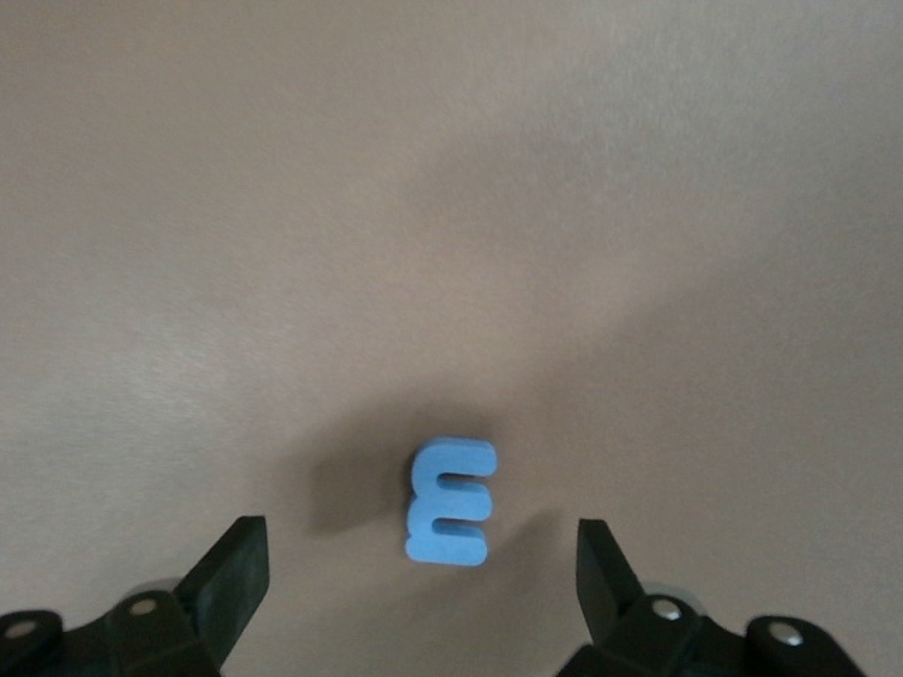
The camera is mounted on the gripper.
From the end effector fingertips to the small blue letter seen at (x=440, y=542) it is 0.8 cm.
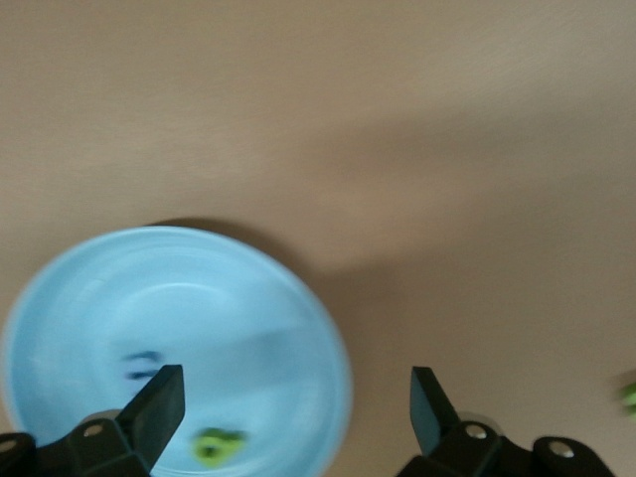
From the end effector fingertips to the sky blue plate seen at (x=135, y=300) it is 12.8 cm.
